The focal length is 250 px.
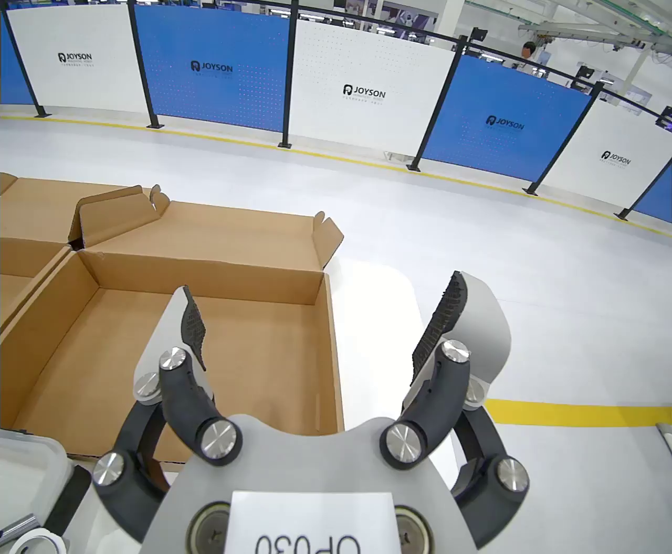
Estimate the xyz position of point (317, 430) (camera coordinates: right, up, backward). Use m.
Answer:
(-0.010, -0.162, -0.263)

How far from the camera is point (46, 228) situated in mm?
334

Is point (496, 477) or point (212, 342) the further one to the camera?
point (212, 342)

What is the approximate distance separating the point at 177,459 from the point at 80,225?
326 mm

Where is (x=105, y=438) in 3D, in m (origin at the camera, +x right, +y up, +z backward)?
(-0.204, -0.152, -0.226)

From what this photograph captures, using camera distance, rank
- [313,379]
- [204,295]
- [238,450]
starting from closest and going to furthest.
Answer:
[238,450], [313,379], [204,295]

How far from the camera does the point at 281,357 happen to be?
311 mm

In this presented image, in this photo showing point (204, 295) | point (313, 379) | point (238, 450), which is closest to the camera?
point (238, 450)

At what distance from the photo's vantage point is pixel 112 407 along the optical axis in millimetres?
244

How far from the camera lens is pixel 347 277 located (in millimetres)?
431

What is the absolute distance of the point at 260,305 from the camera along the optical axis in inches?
14.13

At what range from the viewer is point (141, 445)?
0.072 m

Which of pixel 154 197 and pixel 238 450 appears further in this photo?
pixel 154 197

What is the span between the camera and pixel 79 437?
222mm

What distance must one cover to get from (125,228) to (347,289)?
0.339 m

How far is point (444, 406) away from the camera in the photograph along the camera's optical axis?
69mm

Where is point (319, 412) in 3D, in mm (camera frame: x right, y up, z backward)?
(-8, -149, -274)

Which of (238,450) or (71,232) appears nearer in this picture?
(238,450)

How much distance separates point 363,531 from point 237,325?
31.3cm

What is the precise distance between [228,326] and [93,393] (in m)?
0.144

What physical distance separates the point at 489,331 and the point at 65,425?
1.159 ft

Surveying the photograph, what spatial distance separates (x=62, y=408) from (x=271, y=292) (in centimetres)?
24.3

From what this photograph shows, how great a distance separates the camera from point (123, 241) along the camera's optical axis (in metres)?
0.343
